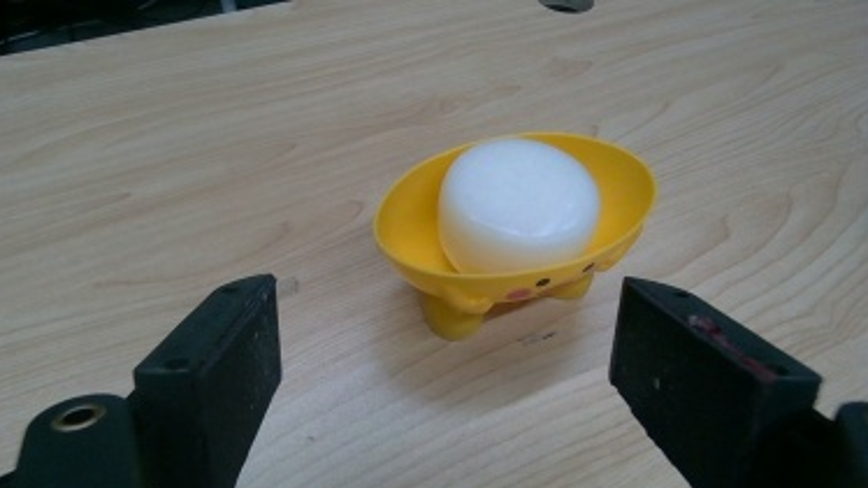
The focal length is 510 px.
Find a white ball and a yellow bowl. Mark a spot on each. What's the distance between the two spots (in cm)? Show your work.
White ball: at (518, 203), depth ≈ 19.5 cm
Yellow bowl: at (460, 296), depth ≈ 19.6 cm
Difference in the image plane ≈ 4.2 cm
Depth difference = 19.6 − 19.5 = 0.1 cm
Total distance = √(difference in the image plane² + depth difference²) = √(4.2² + 0.1²) = 4.2 cm
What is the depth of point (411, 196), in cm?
22.1
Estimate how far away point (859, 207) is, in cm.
29.2
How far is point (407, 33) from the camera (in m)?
0.391
